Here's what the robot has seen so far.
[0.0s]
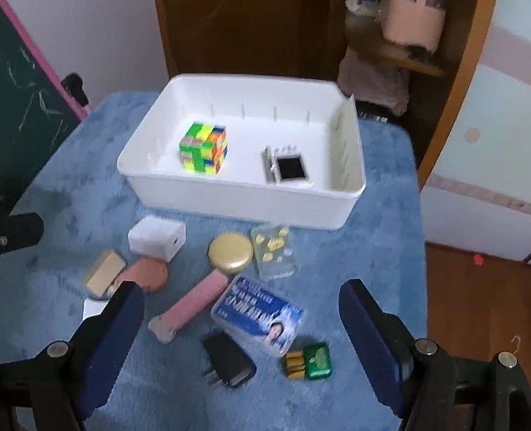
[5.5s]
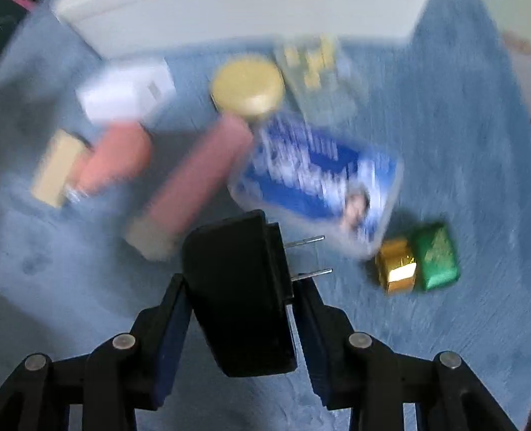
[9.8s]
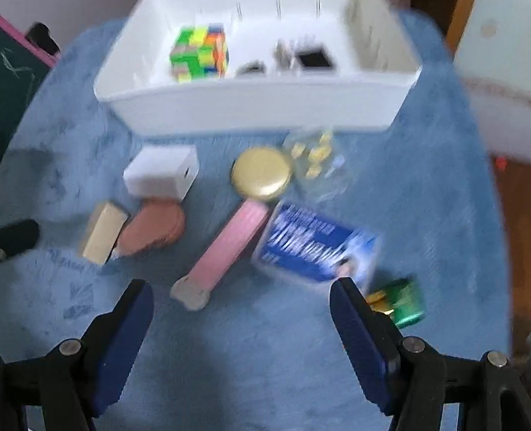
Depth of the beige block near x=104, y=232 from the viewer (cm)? 25.3 centimetres
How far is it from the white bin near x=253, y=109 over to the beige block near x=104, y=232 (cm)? 17.8 centimetres
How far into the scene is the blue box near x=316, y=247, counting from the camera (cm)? 22.8 centimetres
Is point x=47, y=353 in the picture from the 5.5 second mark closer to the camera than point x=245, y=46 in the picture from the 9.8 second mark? yes
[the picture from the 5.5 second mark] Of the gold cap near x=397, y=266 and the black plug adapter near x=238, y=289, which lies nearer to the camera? the black plug adapter
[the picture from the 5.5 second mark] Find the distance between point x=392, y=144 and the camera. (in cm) 19.6 centimetres
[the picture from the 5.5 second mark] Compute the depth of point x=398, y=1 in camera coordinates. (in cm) 16.6 centimetres
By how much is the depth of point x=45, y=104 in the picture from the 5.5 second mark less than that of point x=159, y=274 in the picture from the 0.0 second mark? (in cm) 10.3 centimetres
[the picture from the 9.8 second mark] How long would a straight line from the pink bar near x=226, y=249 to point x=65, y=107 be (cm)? 34.0 centimetres
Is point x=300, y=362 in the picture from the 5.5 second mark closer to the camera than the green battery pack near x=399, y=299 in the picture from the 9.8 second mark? yes
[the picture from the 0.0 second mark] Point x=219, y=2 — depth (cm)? 116.5 centimetres
